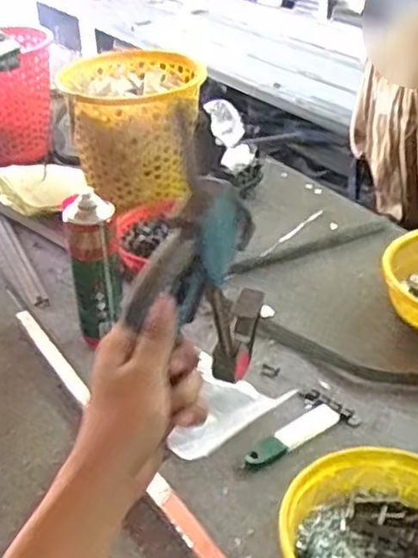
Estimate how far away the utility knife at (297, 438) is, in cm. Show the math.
Edges: (244, 465), (334, 410)
Actual span across the line of sight ≈ 11.9 cm
Span in the image = sqrt((334 - 244)^2 + (465 - 410)^2) = 105 px
Focal length ≈ 670 px
Depth = focal length * actual span / span in the image = 670 * 11.9 / 105 = 75.9 cm
